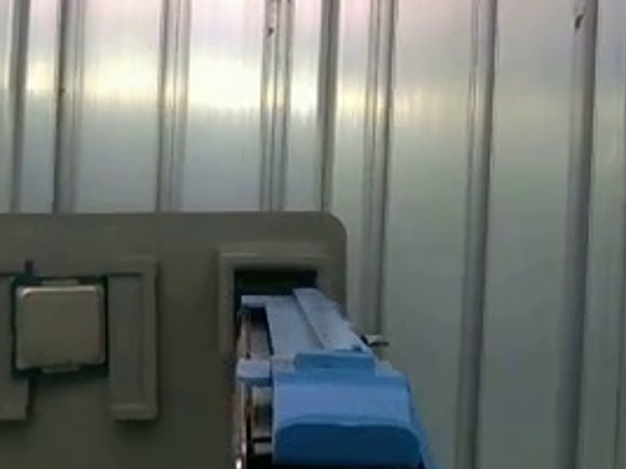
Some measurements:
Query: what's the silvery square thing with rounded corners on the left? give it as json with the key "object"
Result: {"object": "processor chip"}
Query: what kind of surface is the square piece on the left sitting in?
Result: a flat grey-brown panel with recesses
Query: The processor chip at (62,324) to point (200,385), how far in meters?
Result: 0.056 meters
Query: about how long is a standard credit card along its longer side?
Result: a standard credit card is about 8.6 cm long.
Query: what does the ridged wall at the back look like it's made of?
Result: it looks like it's made of corrugated metal sheeting.
